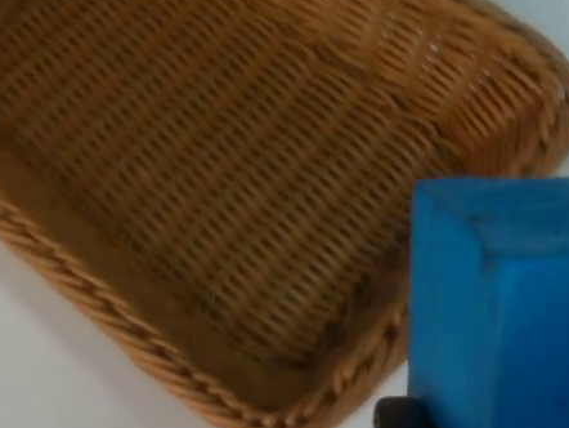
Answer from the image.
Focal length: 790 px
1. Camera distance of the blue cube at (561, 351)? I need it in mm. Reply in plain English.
Approximately 78 mm.
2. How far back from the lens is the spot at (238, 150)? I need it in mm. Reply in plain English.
The spot at (238, 150) sits about 365 mm away.
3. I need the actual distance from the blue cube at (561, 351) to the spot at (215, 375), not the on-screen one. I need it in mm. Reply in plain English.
Roughly 211 mm.
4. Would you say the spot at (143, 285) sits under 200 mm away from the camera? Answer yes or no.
No.
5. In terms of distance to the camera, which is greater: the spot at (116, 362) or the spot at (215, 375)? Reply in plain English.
The spot at (116, 362), by depth.
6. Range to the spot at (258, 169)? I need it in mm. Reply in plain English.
I'd estimate 361 mm.
